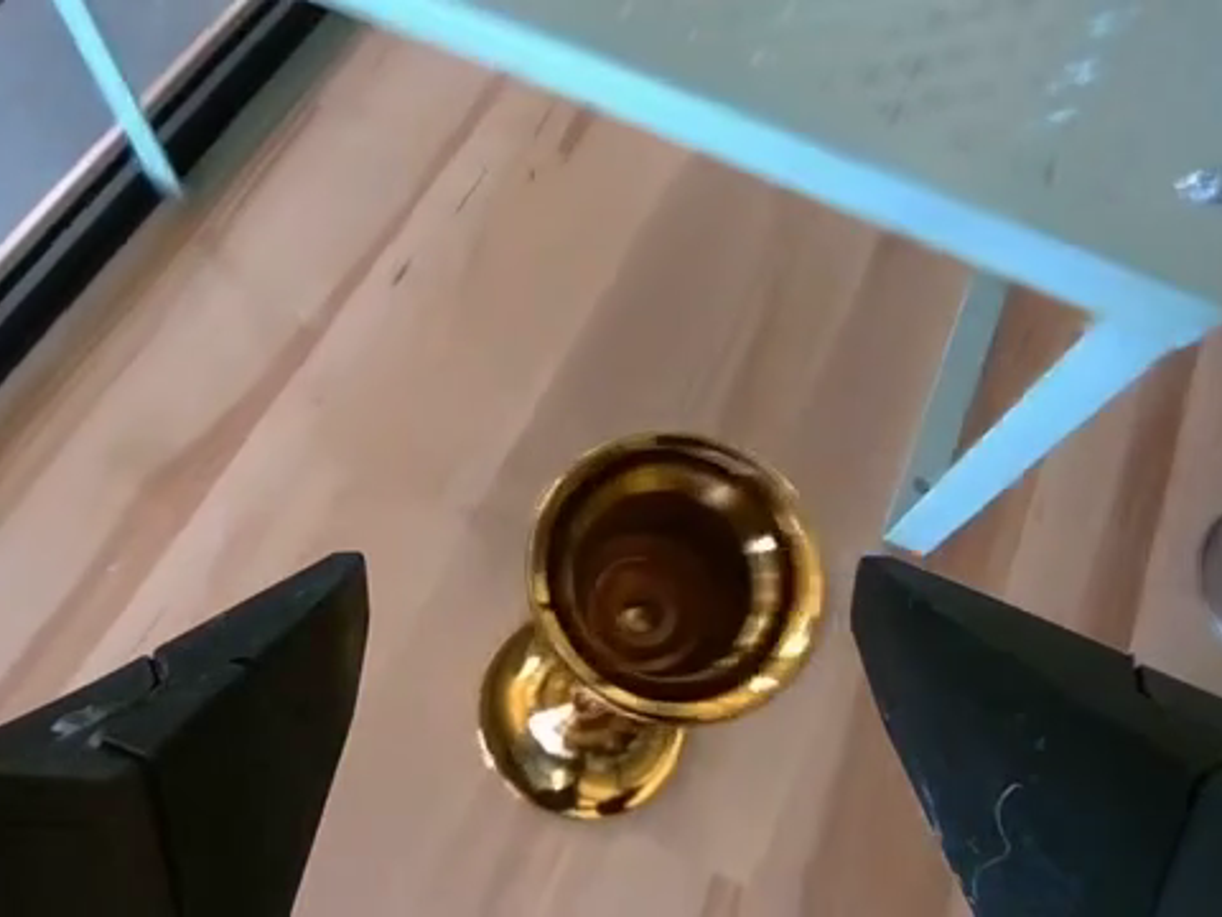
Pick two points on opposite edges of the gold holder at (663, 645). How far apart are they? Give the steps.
Physical span ≈ 3.1 cm
Edges: (527, 593), (791, 677)
Span in the image = √((791 - 527)² + (677 - 593)²) = 277 px
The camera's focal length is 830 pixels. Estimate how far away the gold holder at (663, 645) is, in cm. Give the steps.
Depth = focal length × physical span / span in the image = 830 × 3.1 / 277 = 9.3 cm
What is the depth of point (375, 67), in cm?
37.3
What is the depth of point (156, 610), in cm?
28.0
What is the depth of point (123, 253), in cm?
33.0
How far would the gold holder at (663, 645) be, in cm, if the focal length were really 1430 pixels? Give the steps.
Depth = focal length × physical span / span in the image = 1430 × 3.1 / 277 = 16.0 cm
